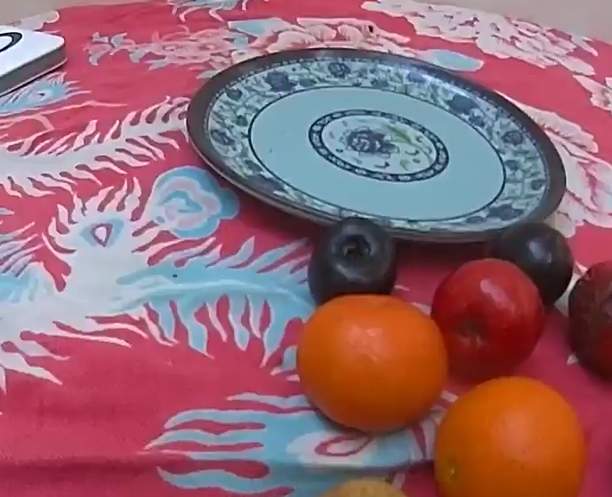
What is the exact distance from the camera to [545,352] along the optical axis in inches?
5.90

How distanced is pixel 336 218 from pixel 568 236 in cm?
9.6

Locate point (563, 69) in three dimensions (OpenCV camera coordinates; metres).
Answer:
(0.182, -0.138, 0.349)

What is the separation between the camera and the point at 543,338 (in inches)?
6.04

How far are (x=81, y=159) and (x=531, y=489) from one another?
192 millimetres

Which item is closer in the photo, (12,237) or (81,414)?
(81,414)

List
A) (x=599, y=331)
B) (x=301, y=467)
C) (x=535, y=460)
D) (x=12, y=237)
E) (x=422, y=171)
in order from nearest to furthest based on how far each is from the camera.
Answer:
(x=535, y=460)
(x=301, y=467)
(x=599, y=331)
(x=12, y=237)
(x=422, y=171)

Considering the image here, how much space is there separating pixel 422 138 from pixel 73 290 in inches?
6.00

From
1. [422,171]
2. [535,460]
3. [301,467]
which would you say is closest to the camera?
[535,460]

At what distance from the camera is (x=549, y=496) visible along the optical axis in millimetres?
92

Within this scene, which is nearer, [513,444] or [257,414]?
[513,444]

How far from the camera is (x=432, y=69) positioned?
0.865 ft

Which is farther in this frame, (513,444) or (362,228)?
(362,228)

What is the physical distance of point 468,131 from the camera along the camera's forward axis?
239 mm

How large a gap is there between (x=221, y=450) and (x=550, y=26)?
47.4 centimetres

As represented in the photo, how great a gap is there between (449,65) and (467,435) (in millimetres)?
260

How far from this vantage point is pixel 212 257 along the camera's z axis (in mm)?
166

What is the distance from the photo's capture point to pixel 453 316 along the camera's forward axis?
0.130 m

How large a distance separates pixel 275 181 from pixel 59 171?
0.085 metres

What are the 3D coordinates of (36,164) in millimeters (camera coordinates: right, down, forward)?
(-106, -39, 201)

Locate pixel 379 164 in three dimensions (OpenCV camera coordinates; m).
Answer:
(0.028, -0.033, 0.208)

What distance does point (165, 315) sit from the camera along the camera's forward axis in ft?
0.483

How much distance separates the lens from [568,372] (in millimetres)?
145
